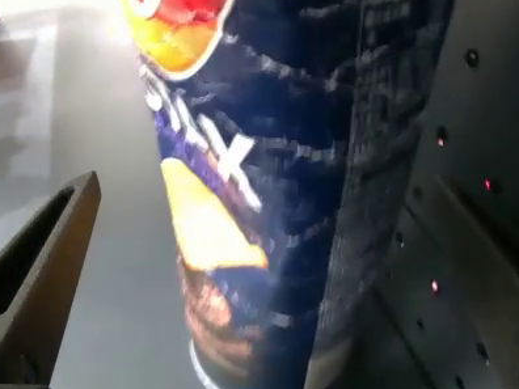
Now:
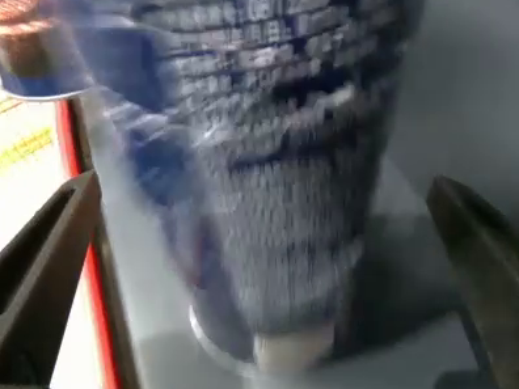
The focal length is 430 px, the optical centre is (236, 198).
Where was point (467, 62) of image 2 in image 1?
hidden
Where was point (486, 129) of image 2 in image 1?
hidden
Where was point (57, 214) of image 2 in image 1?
on the gripper
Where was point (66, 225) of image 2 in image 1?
on the gripper
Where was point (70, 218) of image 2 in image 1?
on the gripper
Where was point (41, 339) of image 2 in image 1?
on the gripper
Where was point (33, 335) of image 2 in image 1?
on the gripper
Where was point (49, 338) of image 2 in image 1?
on the gripper
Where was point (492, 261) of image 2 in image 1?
on the gripper
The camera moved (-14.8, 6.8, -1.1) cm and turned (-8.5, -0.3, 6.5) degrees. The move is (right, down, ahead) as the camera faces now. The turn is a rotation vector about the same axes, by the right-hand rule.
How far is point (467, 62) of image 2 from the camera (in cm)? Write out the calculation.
Same point in image 1: hidden, so can't triangulate
Estimated depth ≈ 26.7 cm
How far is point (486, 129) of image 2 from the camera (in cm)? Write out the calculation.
Same point in image 1: hidden, so can't triangulate
Estimated depth ≈ 23.1 cm
